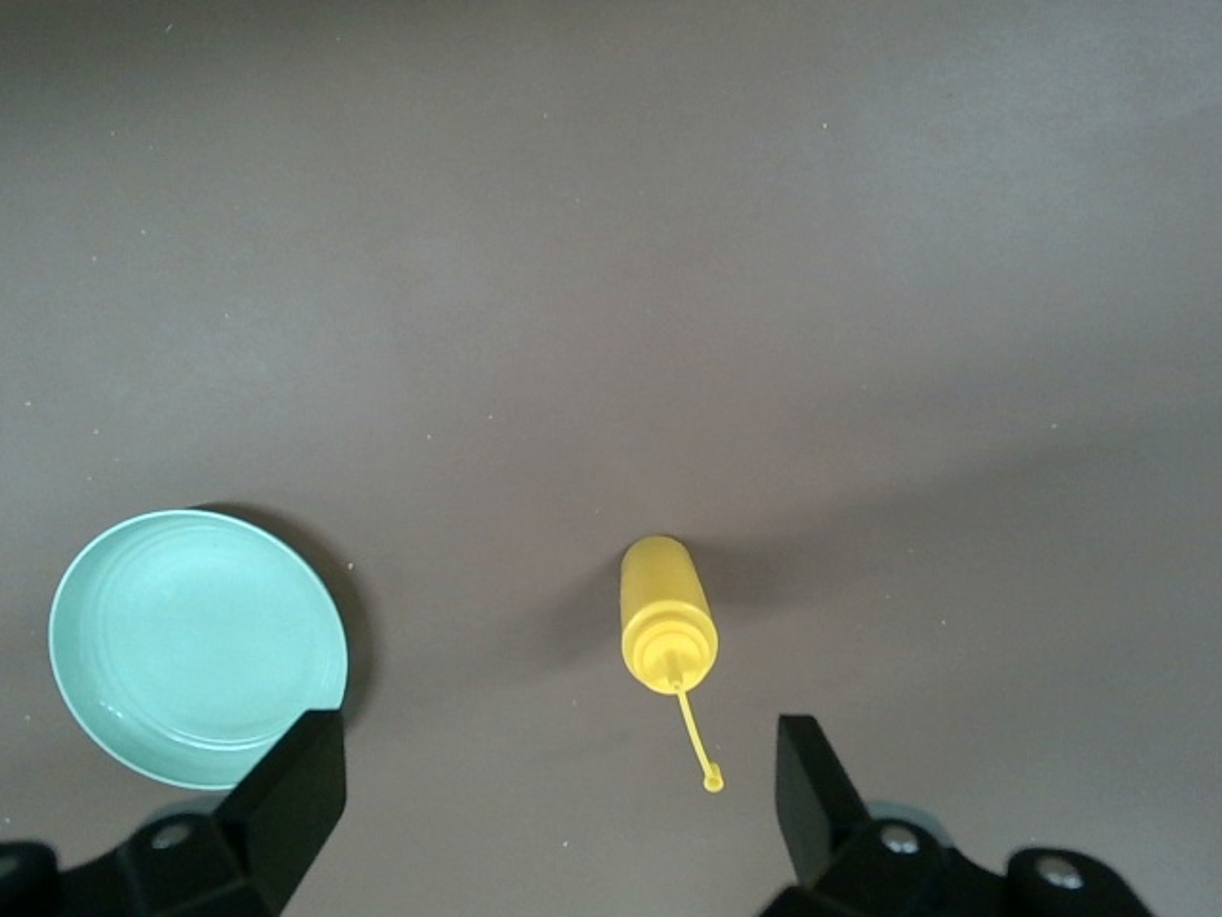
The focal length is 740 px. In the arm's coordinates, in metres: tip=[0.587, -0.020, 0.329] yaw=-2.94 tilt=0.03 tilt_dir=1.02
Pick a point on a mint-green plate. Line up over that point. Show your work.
Mint-green plate: at (197, 635)
Where the gripper would land: (604, 483)
Error right in the image: about -0.283 m
Error up in the image: about -0.103 m
Image right, in the arm's axes = (cos(yaw), sin(yaw)) = (cos(-2.94), sin(-2.94)) = (-0.980, -0.200)
Image up, in the arm's axes = (-sin(yaw), cos(yaw)) = (0.200, -0.980)
Move = error right * image right + error up * image up = -0.283 * (-0.980, -0.200) + (-0.103) * (0.200, -0.980) = (0.257, 0.158) m
New position = tip + move = (0.587, -0.020) + (0.257, 0.158) = (0.844, 0.138) m
Distance to move = sqrt(0.257^2 + 0.158^2) = 0.302 m
Lined up before the move (within 0.02 m)? 0.302 >= 0.02, so no
